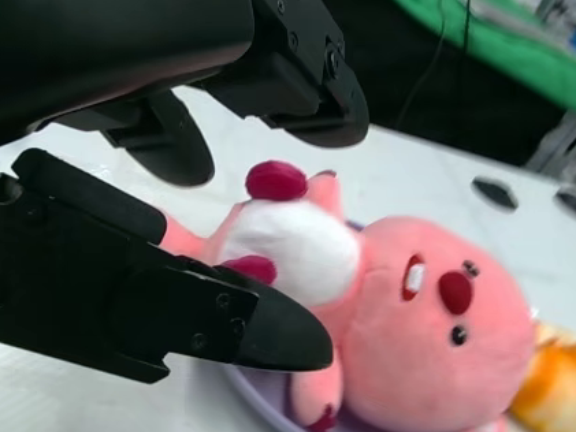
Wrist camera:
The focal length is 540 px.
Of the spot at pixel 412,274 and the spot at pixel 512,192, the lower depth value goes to the spot at pixel 412,274.
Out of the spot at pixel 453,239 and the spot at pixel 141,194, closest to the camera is the spot at pixel 453,239.
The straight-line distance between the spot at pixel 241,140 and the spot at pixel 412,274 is 28.1 cm.
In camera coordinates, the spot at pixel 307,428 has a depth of 26.9 cm.
